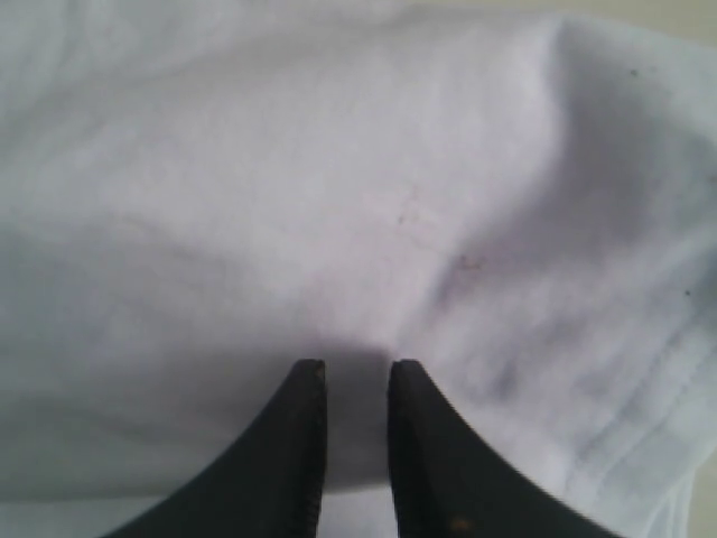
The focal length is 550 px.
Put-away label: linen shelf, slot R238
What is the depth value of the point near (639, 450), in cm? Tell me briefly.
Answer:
It's about 13.2 centimetres away.
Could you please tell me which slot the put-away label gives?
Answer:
The label gives slot R238.
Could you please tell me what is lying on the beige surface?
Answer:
A pale, whitish cloth with soft folds is lying on the beige surface.
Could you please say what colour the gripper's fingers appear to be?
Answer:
Dark, almost black
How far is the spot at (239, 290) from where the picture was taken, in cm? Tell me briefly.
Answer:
Around 12.1 centimetres.
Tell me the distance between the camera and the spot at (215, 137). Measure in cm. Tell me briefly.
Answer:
The spot at (215, 137) sits about 12.1 centimetres away.
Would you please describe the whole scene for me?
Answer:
A pale, rumpled cloth with a few small dark specks fills most of the view, with a bit of beige surface showing at the edges. Two dark gripper fingers reach in from the bottom. The picture is rather soft and blurry.
